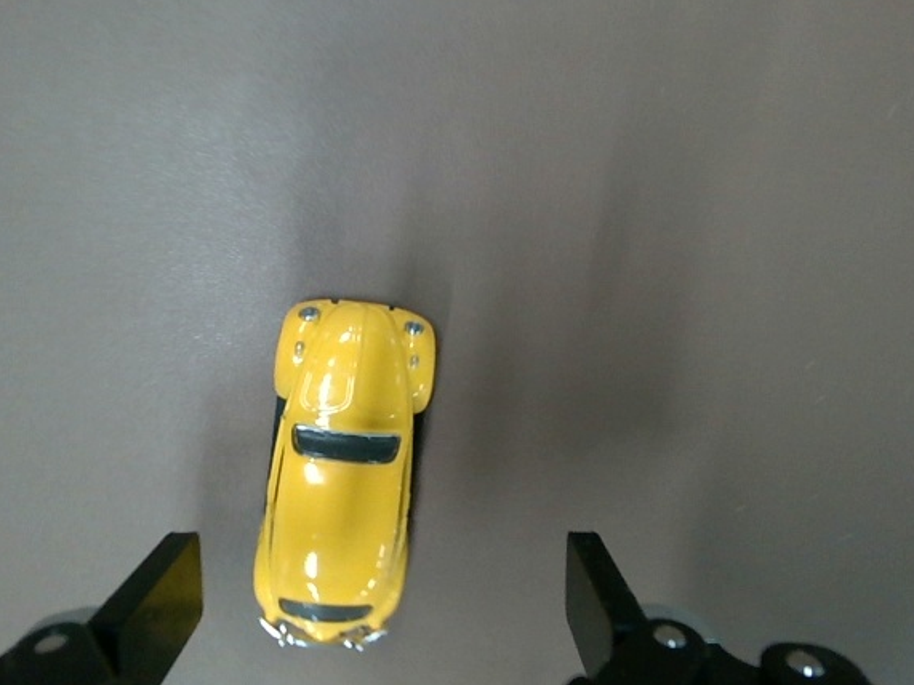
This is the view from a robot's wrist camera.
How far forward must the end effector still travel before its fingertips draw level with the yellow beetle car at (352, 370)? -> 12 mm
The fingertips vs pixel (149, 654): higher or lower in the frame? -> higher
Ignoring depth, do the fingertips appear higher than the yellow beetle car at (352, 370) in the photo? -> no
